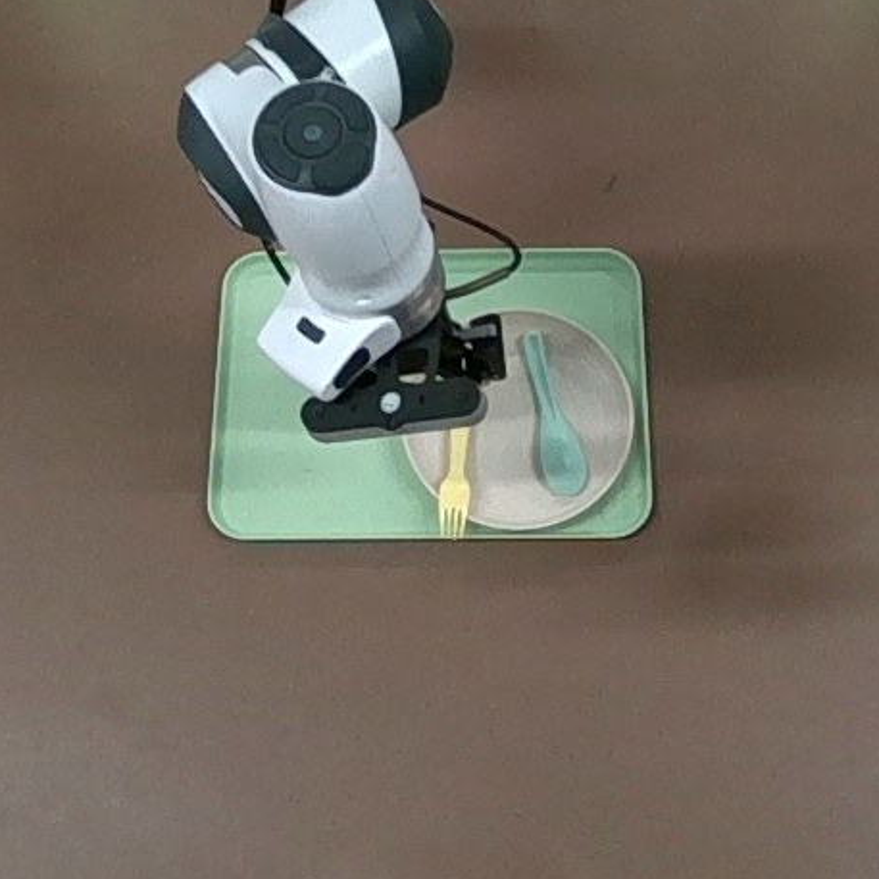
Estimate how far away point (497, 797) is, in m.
1.010
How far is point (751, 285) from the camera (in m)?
1.162
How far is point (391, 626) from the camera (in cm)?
106.2
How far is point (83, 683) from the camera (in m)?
1.050
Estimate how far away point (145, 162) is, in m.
1.225
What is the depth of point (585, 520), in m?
1.082
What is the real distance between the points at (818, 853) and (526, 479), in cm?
37.4
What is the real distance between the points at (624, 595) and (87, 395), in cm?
50.9
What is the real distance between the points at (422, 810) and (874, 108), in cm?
77.0
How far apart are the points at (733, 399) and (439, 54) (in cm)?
48.8
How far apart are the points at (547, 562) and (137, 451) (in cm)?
37.4
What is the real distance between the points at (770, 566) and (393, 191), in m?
0.544
